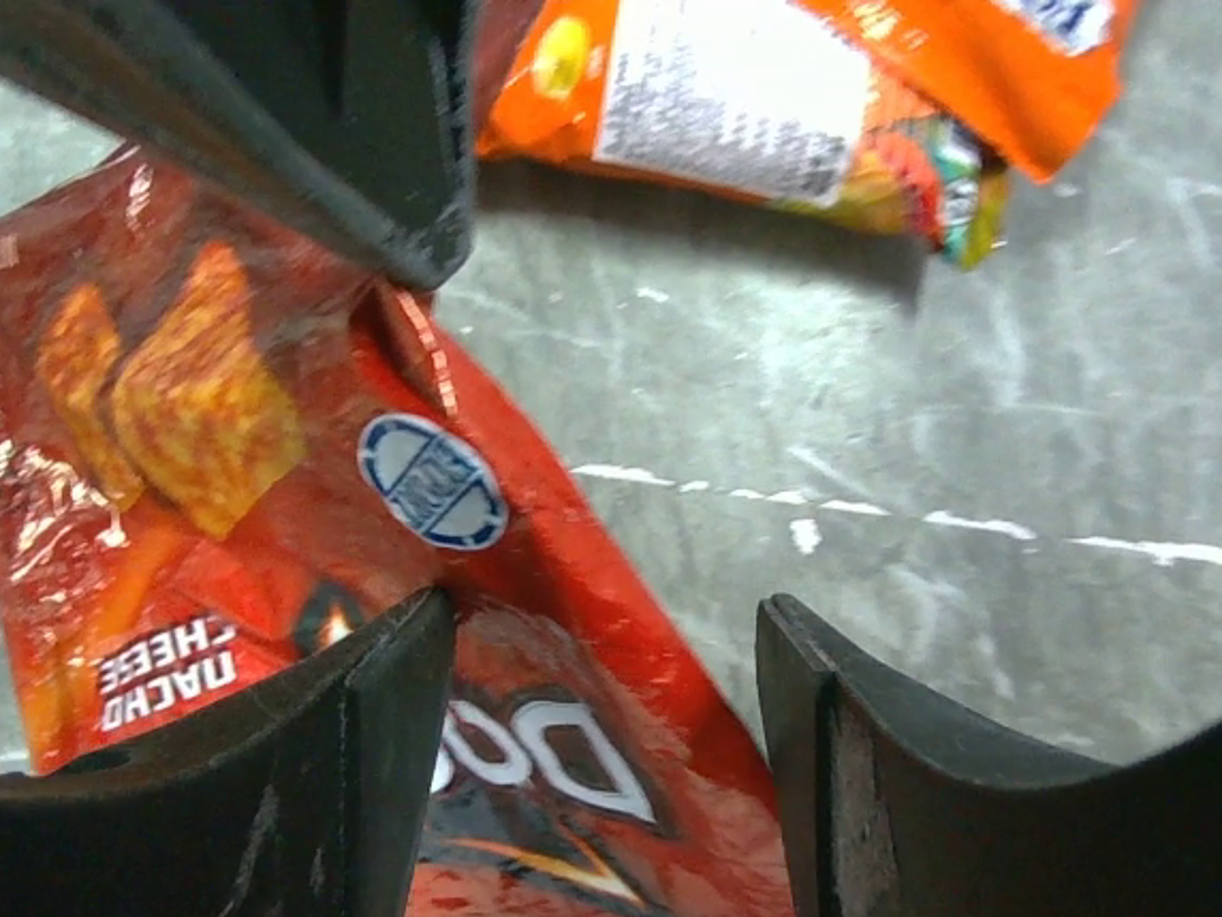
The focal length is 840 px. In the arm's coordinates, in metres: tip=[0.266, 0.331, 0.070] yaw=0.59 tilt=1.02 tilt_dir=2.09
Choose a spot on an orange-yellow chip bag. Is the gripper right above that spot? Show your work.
Orange-yellow chip bag: at (744, 101)
Spot straight below the gripper: (618, 601)
Offset right in the image: about 0.031 m
Offset up in the image: about 0.116 m
Image right, in the arm's axes = (cos(yaw), sin(yaw)) = (cos(0.59), sin(0.59)) = (0.831, 0.556)
Image up, in the arm's axes = (-sin(yaw), cos(yaw)) = (-0.556, 0.831)
Move = offset right * image right + offset up * image up = 0.031 * (0.831, 0.556) + 0.116 * (-0.556, 0.831) = (-0.039, 0.114) m
Goal = tip + move = (0.266, 0.331) + (-0.039, 0.114) = (0.227, 0.445) m
Length of the move = sqrt((-0.039)^2 + 0.114^2) = 0.120 m
Lined up (within 0.02 m)? 0.120 >= 0.02, so no
